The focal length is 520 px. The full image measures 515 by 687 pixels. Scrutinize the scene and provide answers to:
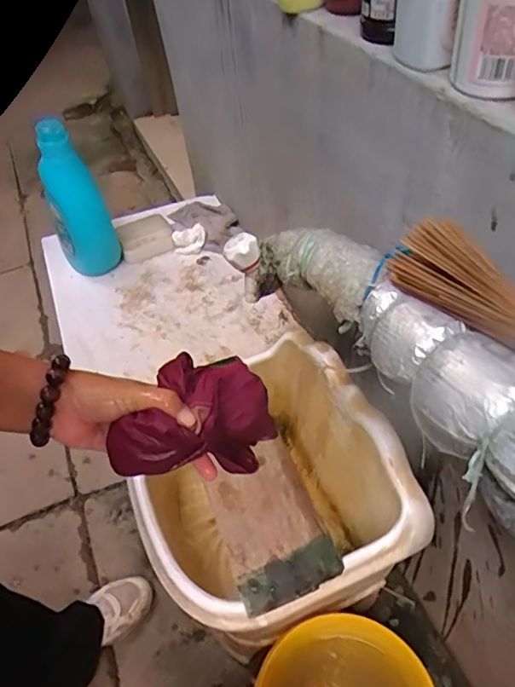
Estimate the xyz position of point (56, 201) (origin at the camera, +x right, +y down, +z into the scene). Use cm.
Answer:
(-40.6, -28.7, 105.1)

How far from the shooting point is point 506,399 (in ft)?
1.240

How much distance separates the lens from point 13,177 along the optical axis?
233.8cm

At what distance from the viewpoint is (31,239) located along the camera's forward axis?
80.80 inches

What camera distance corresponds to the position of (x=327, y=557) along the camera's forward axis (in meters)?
0.655

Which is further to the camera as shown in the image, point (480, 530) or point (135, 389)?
point (480, 530)

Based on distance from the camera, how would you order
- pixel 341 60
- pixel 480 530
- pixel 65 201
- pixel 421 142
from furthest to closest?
pixel 65 201, pixel 480 530, pixel 341 60, pixel 421 142

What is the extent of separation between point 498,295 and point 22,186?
2329 millimetres

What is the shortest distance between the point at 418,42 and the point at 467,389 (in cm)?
31.3

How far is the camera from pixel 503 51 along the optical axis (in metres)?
0.388

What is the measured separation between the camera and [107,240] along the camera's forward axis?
1.095 meters

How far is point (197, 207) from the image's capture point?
1.311 metres

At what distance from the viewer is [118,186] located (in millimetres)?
2264

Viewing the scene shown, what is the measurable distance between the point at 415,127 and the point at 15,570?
1.154 metres

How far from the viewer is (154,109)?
93.68 inches

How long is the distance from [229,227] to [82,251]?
33.4 cm

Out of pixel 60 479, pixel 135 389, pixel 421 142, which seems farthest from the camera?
pixel 60 479

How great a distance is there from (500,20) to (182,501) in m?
0.856

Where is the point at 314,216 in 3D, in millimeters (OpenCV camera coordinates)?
(81, -183, 745)

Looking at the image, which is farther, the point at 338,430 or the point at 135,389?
the point at 338,430

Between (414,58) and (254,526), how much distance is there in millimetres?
565

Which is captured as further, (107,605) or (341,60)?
(107,605)

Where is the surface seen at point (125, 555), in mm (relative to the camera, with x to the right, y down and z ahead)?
(-284, 456, 1118)
